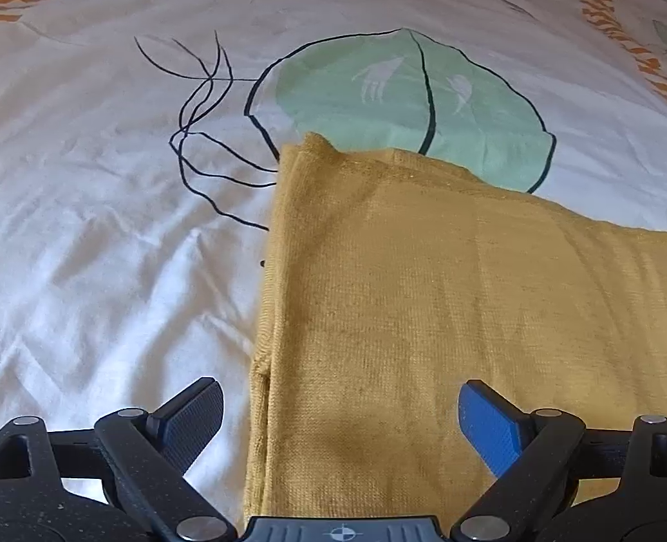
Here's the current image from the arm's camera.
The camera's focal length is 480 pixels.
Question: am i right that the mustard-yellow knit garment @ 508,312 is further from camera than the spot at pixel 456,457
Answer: yes

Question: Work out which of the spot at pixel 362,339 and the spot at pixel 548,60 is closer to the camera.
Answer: the spot at pixel 362,339

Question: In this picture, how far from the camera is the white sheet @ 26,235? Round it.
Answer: 20 centimetres

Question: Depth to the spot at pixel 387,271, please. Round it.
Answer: 23 centimetres

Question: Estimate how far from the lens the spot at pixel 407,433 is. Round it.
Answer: 18 centimetres

